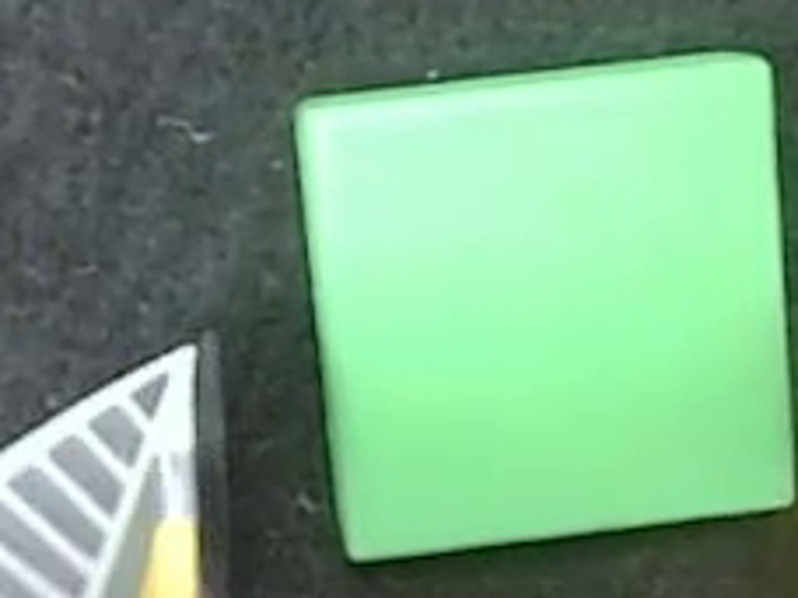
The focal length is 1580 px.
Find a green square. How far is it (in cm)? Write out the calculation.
Position in the image: (547, 302)
Edges: (316, 331), (785, 280)
Size in the image = sqrt((785 - 316)^2 + (331 - 280)^2) = 472 px
Actual size: about 3.8 cm
Distance from the camera = focal length * actual size / size in the image = 1580 * 3.8 / 472 = 12.7 cm
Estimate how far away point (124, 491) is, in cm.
10.9
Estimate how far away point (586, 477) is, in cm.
12.9
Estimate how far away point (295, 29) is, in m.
0.133
